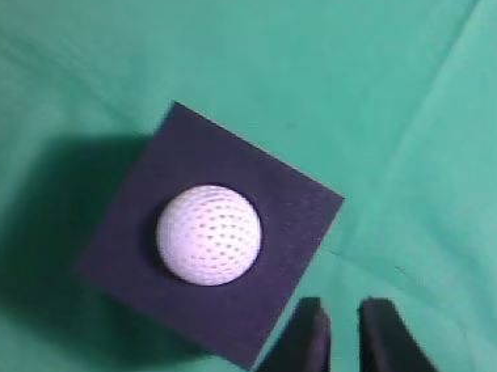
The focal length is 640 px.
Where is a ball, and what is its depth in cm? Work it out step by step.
Position in the image: (207, 235)
Opposite edges: (156, 235), (261, 235)
Size in the image = 261 - 156 = 105 px
Real size ≈ 4.2 cm
Depth = focal length · real size / size in the image = 640 · 4.2 / 105 = 25.6 cm
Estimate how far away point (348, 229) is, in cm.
35.2
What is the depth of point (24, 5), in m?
0.357
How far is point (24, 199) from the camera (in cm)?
34.6
